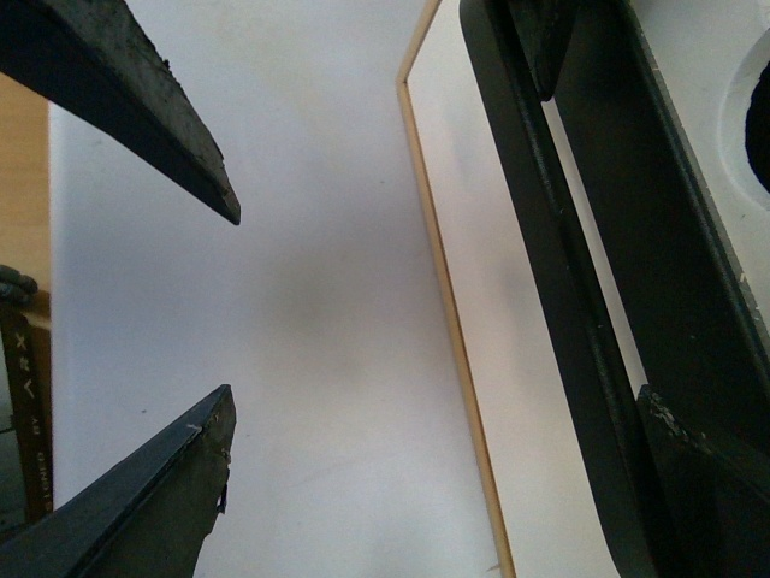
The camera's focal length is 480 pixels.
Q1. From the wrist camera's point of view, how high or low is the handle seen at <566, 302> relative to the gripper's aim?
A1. Up 1.9 centimetres.

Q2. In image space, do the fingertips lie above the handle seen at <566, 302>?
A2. No.

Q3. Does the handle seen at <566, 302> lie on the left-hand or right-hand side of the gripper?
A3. Right.

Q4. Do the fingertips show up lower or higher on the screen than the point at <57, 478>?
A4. Higher.

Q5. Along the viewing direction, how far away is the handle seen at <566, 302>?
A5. 9.9 centimetres.

